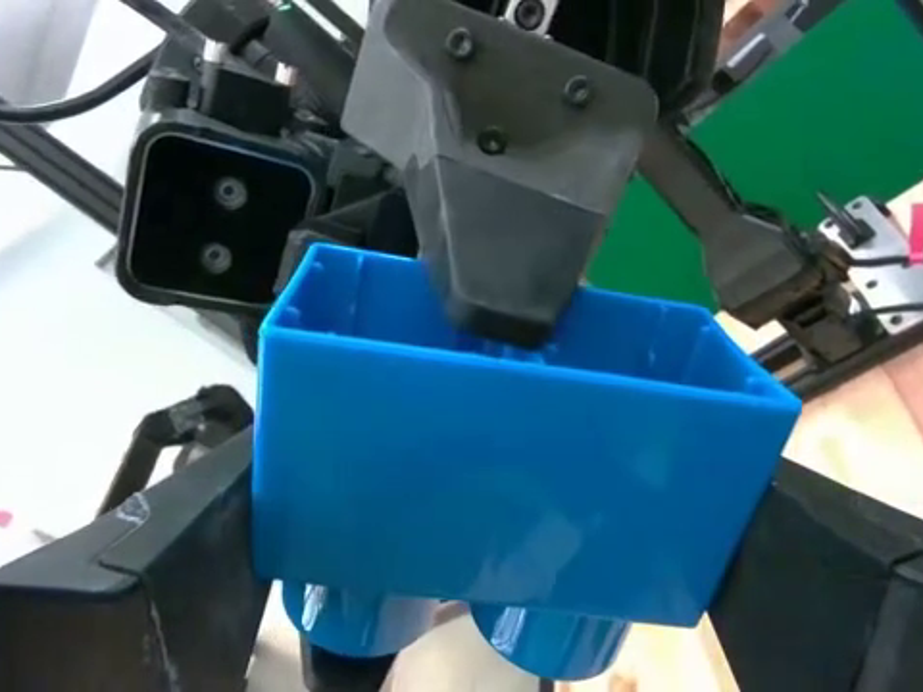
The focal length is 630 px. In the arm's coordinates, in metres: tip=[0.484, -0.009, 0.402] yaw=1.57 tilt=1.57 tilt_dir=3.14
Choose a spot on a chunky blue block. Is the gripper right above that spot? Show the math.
Chunky blue block: pixel (529, 483)
Going straight down, the gripper lands at: (490, 446)
Gap right in the image ≈ 0.010 m
Gap up in the image ≈ -0.029 m
Image right, in the arm's axes = (cos(yaw), sin(yaw)) = (cos(1.57), sin(1.57)) = (0.001, 1.000)
Image up, in the arm's axes = (-sin(yaw), cos(yaw)) = (-1.000, 0.001)
Move = gap right × image right + gap up × image up = 0.010 × (0.001, 1.000) + (-0.029) × (-1.000, 0.001) = (0.029, 0.010) m
Target = tip + move = (0.484, -0.009) + (0.029, 0.010) = (0.513, 0.001) m
Length of the move = √(0.029² + 0.010²) = 0.031 m
Lined up (within 0.02 m)? 0.031 ≥ 0.02, so no
